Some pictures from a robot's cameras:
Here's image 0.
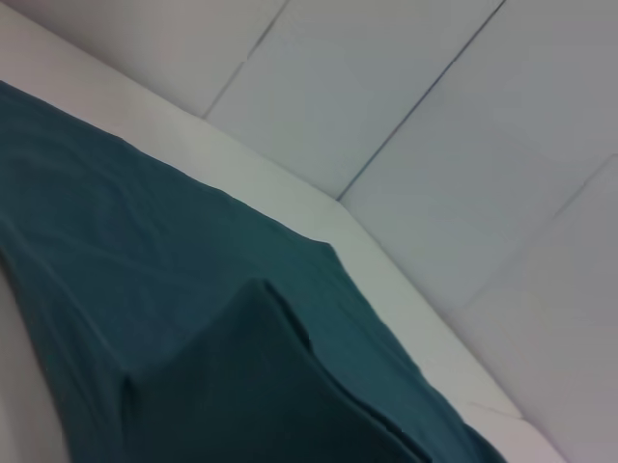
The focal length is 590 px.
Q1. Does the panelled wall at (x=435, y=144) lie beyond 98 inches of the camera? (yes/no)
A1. No.

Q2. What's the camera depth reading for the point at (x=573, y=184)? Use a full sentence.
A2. Relative to the camera, the point at (x=573, y=184) sits at a depth of 37.2 inches.

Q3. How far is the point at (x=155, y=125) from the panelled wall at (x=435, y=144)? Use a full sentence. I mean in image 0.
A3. The estimated distance from the panelled wall at (x=435, y=144) to the point at (x=155, y=125) is 22.8 inches.

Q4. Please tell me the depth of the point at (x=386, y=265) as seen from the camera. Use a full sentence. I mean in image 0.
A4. From where the picture was taken, the point at (x=386, y=265) is about 41.7 inches away.

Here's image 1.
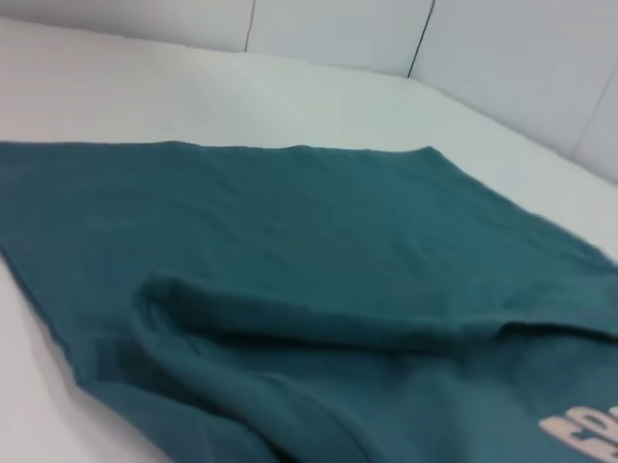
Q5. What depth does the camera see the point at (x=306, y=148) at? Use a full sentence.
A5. The range from the camera to the point at (x=306, y=148) is 24.9 inches.

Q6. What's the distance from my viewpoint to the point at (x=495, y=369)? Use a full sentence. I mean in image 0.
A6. From where the picture was taken, the point at (x=495, y=369) is about 36.9 inches away.

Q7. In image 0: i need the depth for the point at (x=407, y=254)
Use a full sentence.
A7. Seen from the camera, the point at (x=407, y=254) lies at a depth of 44.0 inches.

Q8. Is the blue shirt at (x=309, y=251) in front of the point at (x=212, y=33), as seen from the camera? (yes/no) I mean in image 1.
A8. Yes.

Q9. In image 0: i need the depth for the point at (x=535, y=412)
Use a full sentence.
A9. The point at (x=535, y=412) is at a depth of 34.5 inches.

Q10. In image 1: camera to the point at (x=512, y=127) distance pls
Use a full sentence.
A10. The point at (x=512, y=127) has a depth from the camera of 40.4 inches.

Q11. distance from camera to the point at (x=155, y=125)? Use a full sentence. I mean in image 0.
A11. Along the camera's viewing axis, the point at (x=155, y=125) is 31.0 inches out.

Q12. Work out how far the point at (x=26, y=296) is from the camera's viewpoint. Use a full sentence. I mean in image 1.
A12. From where the picture was taken, the point at (x=26, y=296) is about 12.1 inches away.

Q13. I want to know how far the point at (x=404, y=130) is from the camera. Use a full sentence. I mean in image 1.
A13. The distance from the camera to the point at (x=404, y=130) comes out to 32.3 inches.

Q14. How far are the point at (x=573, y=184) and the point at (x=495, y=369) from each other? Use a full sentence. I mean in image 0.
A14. In the real scene, the point at (x=573, y=184) and the point at (x=495, y=369) are separated by 12.6 inches, point to point.

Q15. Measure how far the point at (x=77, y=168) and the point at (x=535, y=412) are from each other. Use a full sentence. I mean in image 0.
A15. Measured point to point, the point at (x=77, y=168) and the point at (x=535, y=412) are 28.5 inches apart.

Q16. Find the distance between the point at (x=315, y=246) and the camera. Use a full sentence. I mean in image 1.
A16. The point at (x=315, y=246) sits 17.4 inches from the camera.

